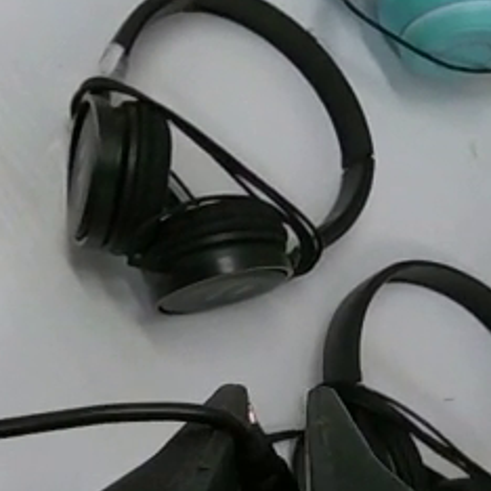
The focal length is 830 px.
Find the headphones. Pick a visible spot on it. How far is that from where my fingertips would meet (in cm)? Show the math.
Where the fingertips would meet: pixel (275, 404), depth ≈ 14.9 cm
Headphones: pixel (208, 252), depth ≈ 34.7 cm
Forward = object depth - fingertip depth = 34.7 - 14.9 = 19.8 cm
Right of the fingertips ≈ -3.6 cm
Down from the fingertips ≈ -3.8 cm
Total distance = √(forward² + right² + down²) = √(19.8² + (-3.6)² + (-3.8)²) = 20.5 cm
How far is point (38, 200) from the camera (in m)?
0.38
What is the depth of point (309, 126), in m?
0.45
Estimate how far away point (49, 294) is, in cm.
37.5
